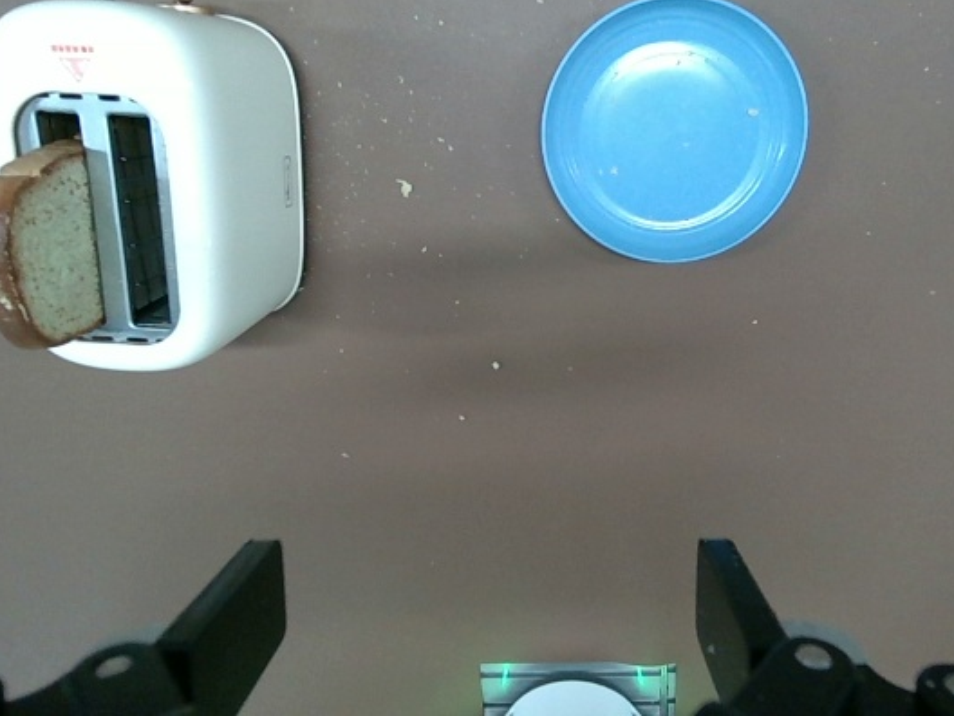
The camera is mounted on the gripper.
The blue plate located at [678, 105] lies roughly 43.7 cm from the fingertips.
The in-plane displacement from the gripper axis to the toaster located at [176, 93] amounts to 19.4 cm left and 15.3 cm up.
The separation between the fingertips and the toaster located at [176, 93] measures 34.6 cm.
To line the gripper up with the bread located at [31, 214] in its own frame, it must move 8.4 cm up.
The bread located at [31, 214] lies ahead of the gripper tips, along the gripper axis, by 20.7 cm.
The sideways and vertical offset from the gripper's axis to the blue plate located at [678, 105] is 11.7 cm right and 16.9 cm up.
